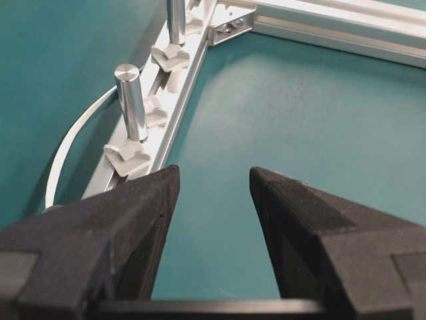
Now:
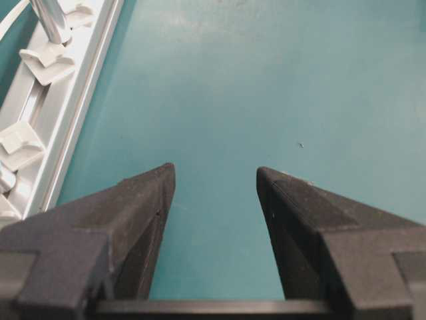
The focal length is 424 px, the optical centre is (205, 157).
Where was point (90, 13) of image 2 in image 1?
[165, 116]
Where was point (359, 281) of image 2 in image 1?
on the gripper
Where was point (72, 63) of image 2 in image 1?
[148, 159]
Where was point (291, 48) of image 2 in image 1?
[335, 152]
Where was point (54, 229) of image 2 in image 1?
on the gripper
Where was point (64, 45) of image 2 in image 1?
[141, 141]
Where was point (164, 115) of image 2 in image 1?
[220, 207]
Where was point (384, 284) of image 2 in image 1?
on the gripper
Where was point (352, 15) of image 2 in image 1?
[389, 125]
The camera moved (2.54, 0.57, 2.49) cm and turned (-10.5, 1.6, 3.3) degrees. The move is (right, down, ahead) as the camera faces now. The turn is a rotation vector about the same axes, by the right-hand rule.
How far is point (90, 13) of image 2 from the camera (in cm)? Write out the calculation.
Same point in image 1: (165, 116)
Lens distortion: small
Corrected for the turn = (165, 116) rotated by (10.5, -1.6, -3.3) degrees = (147, 38)
Disparity in x = 147 - 90 = 57 px
Pixels from centre = 147 - 205 = -58 px
Depth = (focal length * move right - pixels from centre * move ahead) / disparity = (424 * 2.54 - (-58) * 2.49) / 57 = (1076.96 - (-144.42)) / 57 = 1221.38 / 57 = 21.4 cm
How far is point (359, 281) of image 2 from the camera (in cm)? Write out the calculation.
Same point in image 1: it moves with the camera, so can't triangulate
Depth: about 6.6 cm
